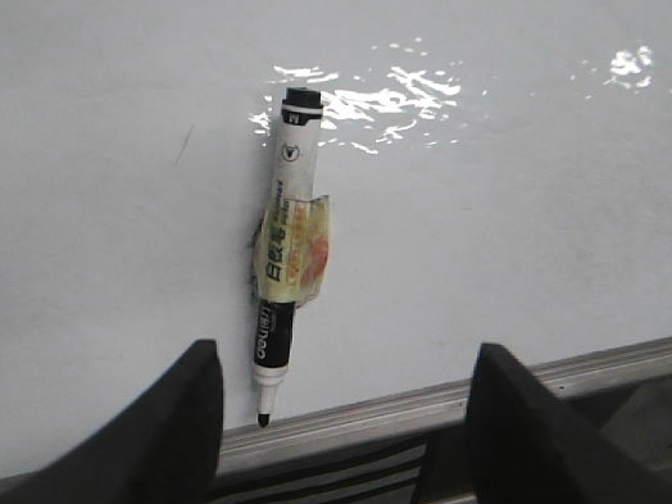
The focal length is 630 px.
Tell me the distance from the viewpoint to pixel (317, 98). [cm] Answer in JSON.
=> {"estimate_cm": 21.7}
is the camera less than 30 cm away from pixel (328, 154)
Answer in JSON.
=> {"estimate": true}
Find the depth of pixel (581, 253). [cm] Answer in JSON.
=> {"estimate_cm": 28.8}
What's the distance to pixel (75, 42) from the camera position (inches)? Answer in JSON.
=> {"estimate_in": 8.8}
